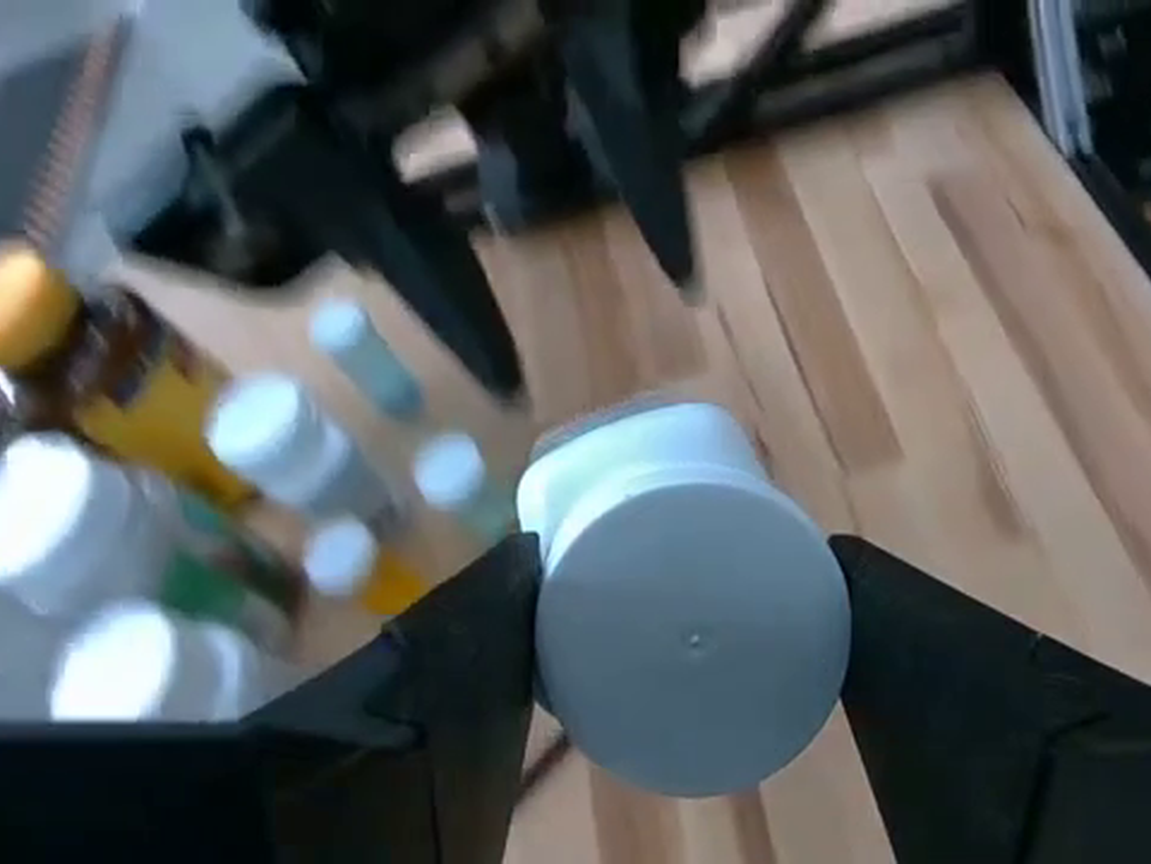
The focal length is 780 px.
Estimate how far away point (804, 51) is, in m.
0.628
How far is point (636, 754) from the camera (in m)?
0.093
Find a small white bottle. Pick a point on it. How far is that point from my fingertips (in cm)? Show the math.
Where the fingertips would meet: at (698, 574), depth ≈ 11.0 cm
Small white bottle: at (341, 332), depth ≈ 33.5 cm
Forward = object depth − fingertip depth = 33.5 − 11.0 = 22.5 cm
Right of the fingertips ≈ -13.3 cm
Down from the fingertips ≈ -6.5 cm
Distance = √(forward² + right² + down²) = √(22.5² + (-13.3)² + (-6.5)²) = 26.9 cm
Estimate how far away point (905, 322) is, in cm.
51.0
